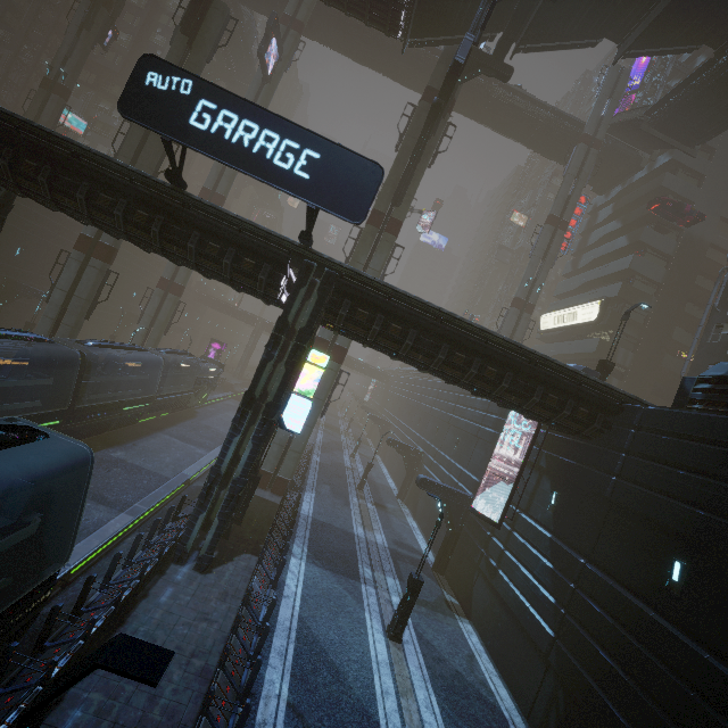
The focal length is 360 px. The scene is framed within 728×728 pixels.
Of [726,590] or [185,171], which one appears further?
[185,171]

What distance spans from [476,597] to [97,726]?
16.0 m

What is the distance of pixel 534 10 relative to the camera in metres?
21.7

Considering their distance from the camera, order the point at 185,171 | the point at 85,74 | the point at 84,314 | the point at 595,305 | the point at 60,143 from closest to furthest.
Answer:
the point at 60,143 < the point at 84,314 < the point at 595,305 < the point at 85,74 < the point at 185,171

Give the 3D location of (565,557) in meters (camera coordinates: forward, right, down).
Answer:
(13.77, 7.64, 7.34)

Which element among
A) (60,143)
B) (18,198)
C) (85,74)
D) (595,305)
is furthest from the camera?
(85,74)

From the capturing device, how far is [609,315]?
35.3m

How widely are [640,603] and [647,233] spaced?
3761 centimetres

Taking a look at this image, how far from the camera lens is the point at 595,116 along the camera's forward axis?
3644cm

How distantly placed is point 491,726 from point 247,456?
12051mm

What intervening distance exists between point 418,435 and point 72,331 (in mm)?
29682

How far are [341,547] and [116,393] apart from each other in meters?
15.5

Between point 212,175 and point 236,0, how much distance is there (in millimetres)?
23287

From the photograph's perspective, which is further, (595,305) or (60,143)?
(595,305)

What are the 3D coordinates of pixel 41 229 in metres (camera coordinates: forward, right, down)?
(32.06, -28.41, -11.87)

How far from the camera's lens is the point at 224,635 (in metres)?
11.0

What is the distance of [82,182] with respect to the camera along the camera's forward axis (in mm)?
12492

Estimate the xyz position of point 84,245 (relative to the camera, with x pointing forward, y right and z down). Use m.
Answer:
(22.11, -16.96, -7.22)

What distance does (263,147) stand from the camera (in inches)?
425

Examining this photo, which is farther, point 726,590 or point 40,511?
point 726,590

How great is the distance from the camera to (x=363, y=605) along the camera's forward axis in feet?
50.5

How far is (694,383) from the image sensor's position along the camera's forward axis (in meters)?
12.3

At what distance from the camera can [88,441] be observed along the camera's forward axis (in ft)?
71.3
